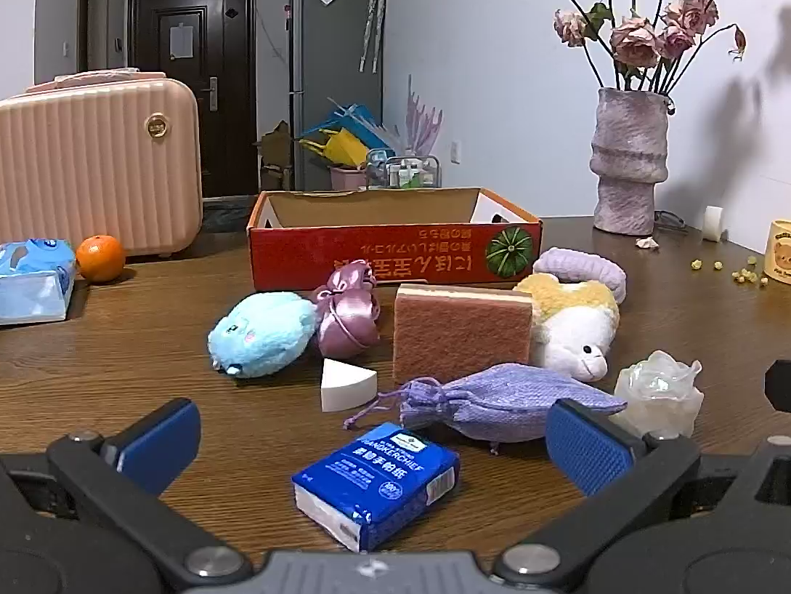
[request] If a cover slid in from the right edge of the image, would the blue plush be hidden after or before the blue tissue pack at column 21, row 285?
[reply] before
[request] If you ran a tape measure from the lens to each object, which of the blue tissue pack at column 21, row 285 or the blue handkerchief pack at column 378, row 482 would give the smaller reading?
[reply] the blue handkerchief pack
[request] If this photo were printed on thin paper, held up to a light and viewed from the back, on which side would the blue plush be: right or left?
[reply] right
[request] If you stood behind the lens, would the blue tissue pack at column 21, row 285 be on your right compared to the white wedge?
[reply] no
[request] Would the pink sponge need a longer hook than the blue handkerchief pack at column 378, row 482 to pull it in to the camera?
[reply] yes
